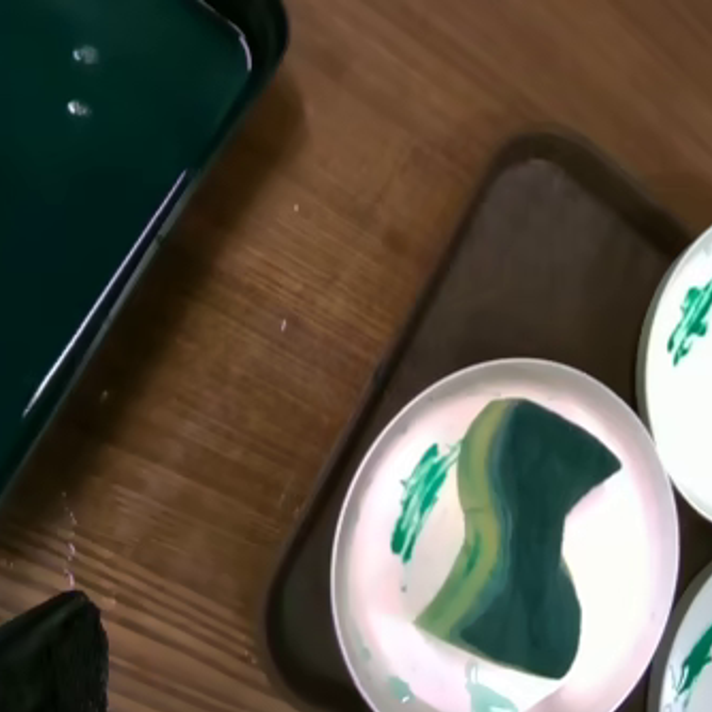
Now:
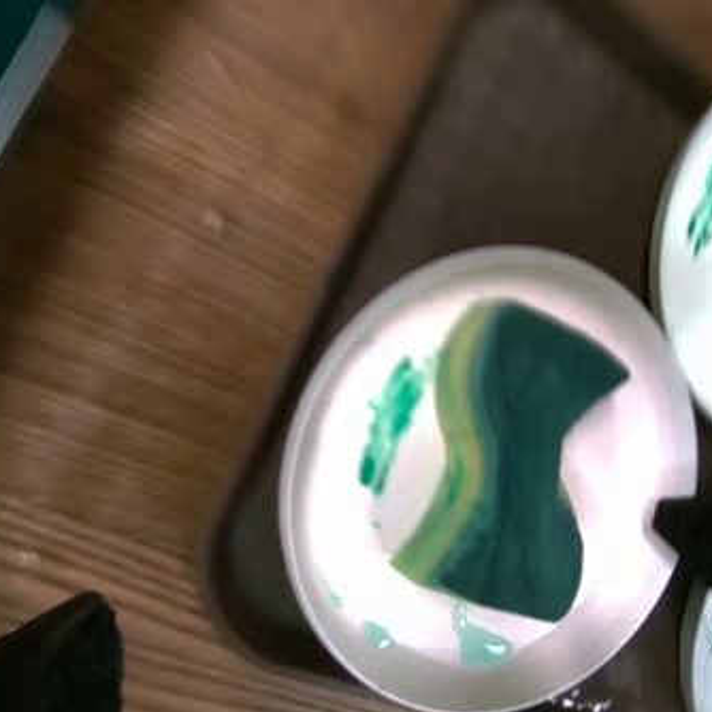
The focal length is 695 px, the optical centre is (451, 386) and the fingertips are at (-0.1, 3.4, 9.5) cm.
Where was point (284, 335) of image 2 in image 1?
[334, 422]
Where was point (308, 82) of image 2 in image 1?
[364, 221]
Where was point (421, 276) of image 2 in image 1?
[449, 378]
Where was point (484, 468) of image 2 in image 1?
[499, 541]
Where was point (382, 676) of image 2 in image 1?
out of view
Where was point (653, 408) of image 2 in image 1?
[640, 493]
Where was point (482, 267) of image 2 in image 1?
[499, 373]
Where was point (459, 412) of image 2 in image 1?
[479, 492]
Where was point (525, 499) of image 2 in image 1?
[533, 568]
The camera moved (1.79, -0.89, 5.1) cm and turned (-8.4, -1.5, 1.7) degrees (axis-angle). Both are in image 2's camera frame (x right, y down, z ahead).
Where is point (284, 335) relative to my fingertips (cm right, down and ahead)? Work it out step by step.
Match in image 1: (334, 422)
Lens distortion: small
Corrected for the turn = (334, 422) rotated by (8.4, 1.5, -1.7) degrees = (352, 323)
Disparity in x = 352 - 284 = 68 px
Pixels from centre = 352 - 451 = -99 px
Depth = (focal length × move right - pixels from centre × move ahead) / disparity = (695 × 1.79 - (-99) × 5.1) / 68 = (1244.05 - (-504.9)) / 68 = 1748.95 / 68 = 25.7 cm
Right of the camera = (x - centre x) × depth / focal length = (284 - 451) × 25.7 / 695 = -6.2 cm
Down from the camera = (y - centre y) × depth / focal length = (335 - 386) × 25.7 / 695 = -1.9 cm
Offset = (right, down, depth) - fingertips = (-6.2, -1.9, 25.7) - (-0.1, 3.4, 9.5) = (-6.1, -5.3, 16.2) cm
If I closed now, would that point be between the fingertips? no
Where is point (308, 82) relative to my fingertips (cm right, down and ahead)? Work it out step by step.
Match in image 1: (364, 221)
Lens distortion: small
Corrected for the turn = (364, 221) rotated by (8.4, 1.5, -1.7) degrees = (372, 112)
Disparity in x = 372 - 308 = 64 px
Pixels from centre = 372 - 451 = -79 px
Depth = (focal length × move right - pixels from centre × move ahead) / disparity = (695 × 1.79 - (-79) × 5.1) / 64 = (1244.05 - (-402.9)) / 64 = 1646.95 / 64 = 25.7 cm
Right of the camera = (x - centre x) × depth / focal length = (308 - 451) × 25.7 / 695 = -5.3 cm
Down from the camera = (y - centre y) × depth / focal length = (82 - 386) × 25.7 / 695 = -11.2 cm
Offset = (right, down, depth) - fingertips = (-5.3, -11.2, 25.7) - (-0.1, 3.4, 9.5) = (-5.2, -14.6, 16.2) cm
If I closed now, would that point be between the fingertips? no
